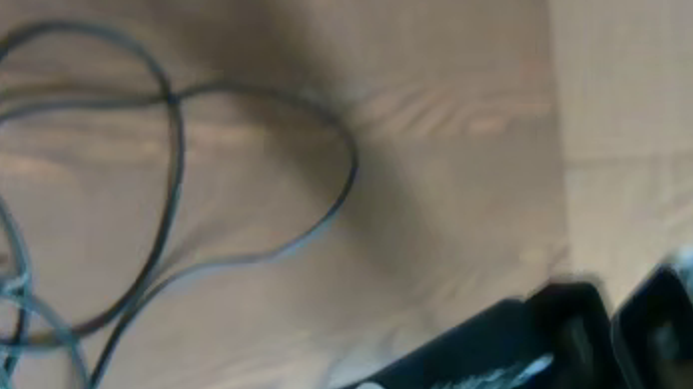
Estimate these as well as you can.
1. In this picture, how far from the camera is the point at <460, 280>?
About 72.5 cm
2. I'm checking: the point at <226, 134> further than 90 cm from the camera?
No
3. Estimate the true distance between the point at <74, 126> and the point at <360, 160>.
About 26.7 cm
4. Is the point at <188, 60> further back in the scene than the point at <74, 126>?
Yes
5. What's the distance to the point at <506, 160> from the camera position?
About 82.8 cm
6. For the log: distance between the point at <56, 160> and the point at <460, 280>?
About 46.1 cm
7. How far does the point at <56, 160> lie from the point of view of this shot?
About 39.3 cm
8. How far does the camera sit from the point at <360, 160>?
About 60.4 cm
